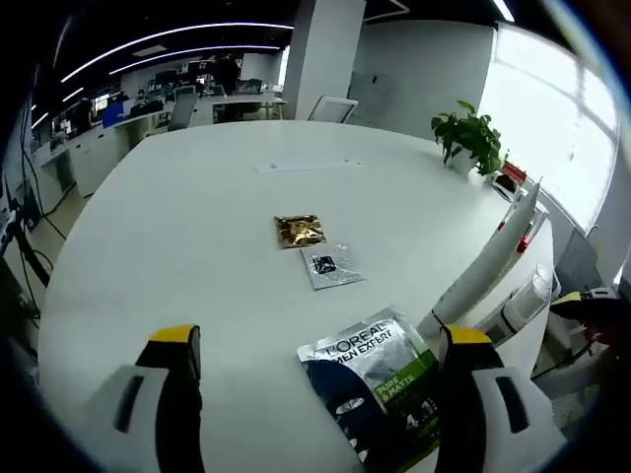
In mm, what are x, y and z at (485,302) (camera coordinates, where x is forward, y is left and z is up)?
(228, -248, -99)

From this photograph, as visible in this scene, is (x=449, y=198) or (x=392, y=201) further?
(x=449, y=198)

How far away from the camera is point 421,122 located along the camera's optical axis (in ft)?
7.278

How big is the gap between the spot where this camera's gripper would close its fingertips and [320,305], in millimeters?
81

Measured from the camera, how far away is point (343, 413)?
12.0 centimetres

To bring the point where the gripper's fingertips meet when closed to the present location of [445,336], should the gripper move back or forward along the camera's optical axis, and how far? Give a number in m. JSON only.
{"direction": "back", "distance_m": 0.037}

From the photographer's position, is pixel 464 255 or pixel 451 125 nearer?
pixel 464 255

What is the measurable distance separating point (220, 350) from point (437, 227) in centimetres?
39.4

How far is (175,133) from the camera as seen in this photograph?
0.635 meters

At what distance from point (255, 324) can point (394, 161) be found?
639mm

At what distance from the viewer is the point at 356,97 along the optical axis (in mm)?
2998

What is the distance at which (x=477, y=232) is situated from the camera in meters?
0.381

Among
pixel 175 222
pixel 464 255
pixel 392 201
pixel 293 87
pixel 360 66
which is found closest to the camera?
pixel 175 222

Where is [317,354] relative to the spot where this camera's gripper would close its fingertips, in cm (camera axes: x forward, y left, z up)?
(3.7, -0.1, -5.3)

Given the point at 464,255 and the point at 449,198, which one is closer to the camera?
the point at 464,255

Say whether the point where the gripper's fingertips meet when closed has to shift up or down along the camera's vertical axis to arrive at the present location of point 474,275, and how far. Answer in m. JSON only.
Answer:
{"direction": "up", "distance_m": 0.019}

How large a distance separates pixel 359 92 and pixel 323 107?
2.654 meters

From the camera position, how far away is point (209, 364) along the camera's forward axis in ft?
0.444

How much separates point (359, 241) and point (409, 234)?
101 mm

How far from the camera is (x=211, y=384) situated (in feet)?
0.400

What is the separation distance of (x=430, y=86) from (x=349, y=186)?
8.900 feet

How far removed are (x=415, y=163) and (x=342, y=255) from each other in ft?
1.957

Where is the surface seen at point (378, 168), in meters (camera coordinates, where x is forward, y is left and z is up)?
(0.537, -0.159, 0.186)

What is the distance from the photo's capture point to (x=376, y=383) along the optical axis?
142 mm

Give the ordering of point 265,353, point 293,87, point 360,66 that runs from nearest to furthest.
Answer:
point 265,353 < point 293,87 < point 360,66

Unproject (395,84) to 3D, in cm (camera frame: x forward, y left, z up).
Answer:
(229.6, -109.8, 220.2)

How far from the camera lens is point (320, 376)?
5.68 inches
